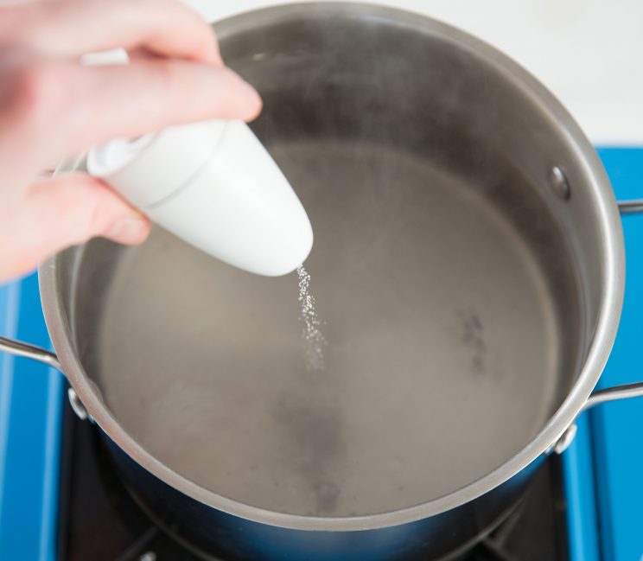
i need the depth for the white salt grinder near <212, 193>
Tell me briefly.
Looking through the camera, the white salt grinder near <212, 193> is about 45.6 cm away.

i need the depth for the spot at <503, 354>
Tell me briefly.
Looking through the camera, the spot at <503, 354> is about 61.1 cm away.

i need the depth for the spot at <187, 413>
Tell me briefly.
Looking through the camera, the spot at <187, 413> is about 58.7 cm away.

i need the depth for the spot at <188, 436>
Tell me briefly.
Looking through the camera, the spot at <188, 436> is about 57.9 cm away.

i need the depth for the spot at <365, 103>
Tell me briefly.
Looking through the camera, the spot at <365, 103> is about 65.2 cm away.

